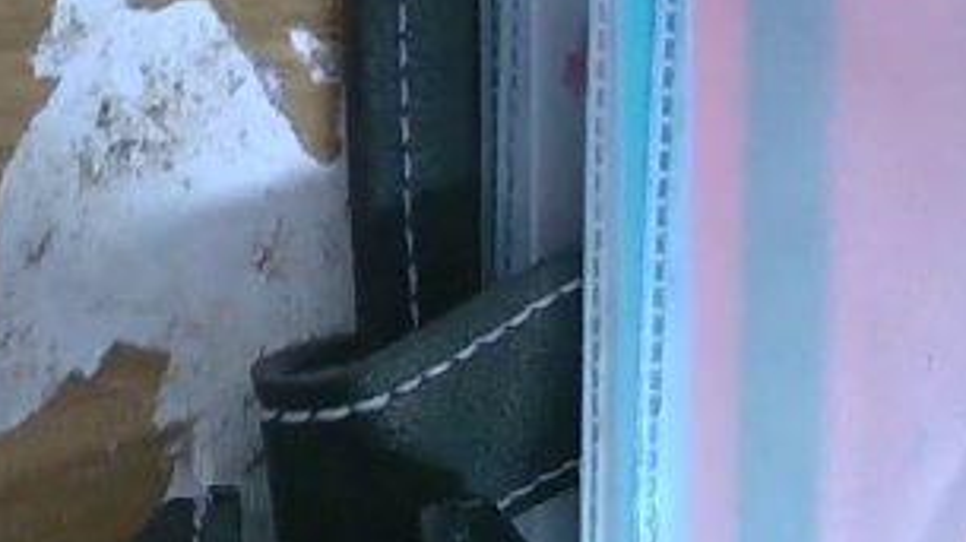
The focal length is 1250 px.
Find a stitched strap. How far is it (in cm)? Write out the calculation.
Position in the image: (457, 410)
Edges: (275, 517), (577, 410)
Size in pixels = √((577 − 275)² + (517 − 410)²) = 320 px
Actual size ≈ 2.5 cm
Distance = focal length × actual size ÷ size in pixels = 1250 × 2.5 ÷ 320 = 9.8 cm
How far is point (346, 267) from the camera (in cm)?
10.3
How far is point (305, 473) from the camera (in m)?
0.088
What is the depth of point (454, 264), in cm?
10.1
